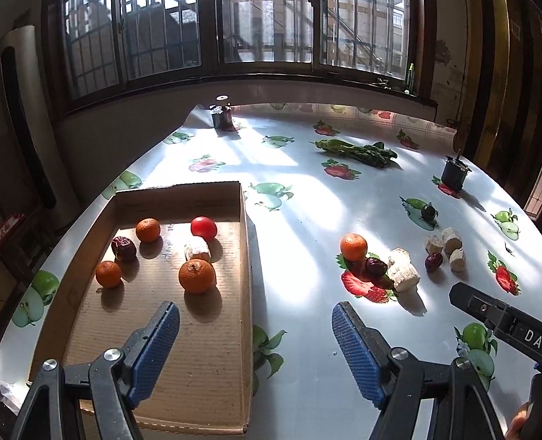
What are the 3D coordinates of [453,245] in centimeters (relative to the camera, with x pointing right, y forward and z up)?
(25.8, 26.7, -2.9)

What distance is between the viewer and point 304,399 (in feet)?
0.49

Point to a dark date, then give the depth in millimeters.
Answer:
(124,248), 242 millimeters

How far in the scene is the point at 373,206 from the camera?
0.36 m

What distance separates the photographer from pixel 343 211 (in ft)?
1.13

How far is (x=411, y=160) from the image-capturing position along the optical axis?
53.7cm

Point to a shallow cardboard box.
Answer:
[245,289]

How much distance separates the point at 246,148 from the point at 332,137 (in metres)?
0.24

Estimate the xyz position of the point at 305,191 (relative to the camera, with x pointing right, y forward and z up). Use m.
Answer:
(0.055, 0.386, 0.047)

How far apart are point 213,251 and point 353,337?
0.21m

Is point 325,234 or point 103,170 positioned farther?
point 103,170

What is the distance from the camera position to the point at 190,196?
33.5cm

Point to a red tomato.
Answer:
[204, 226]

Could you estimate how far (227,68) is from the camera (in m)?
1.24

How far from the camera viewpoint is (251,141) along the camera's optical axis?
56.9 centimetres

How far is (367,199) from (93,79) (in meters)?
2.09

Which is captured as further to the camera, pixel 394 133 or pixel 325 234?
pixel 394 133

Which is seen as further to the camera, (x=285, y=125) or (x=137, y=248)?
(x=285, y=125)

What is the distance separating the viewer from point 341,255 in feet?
0.91

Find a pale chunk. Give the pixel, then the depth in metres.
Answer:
(198, 250), 0.241 metres

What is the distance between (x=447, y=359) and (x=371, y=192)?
0.963 feet
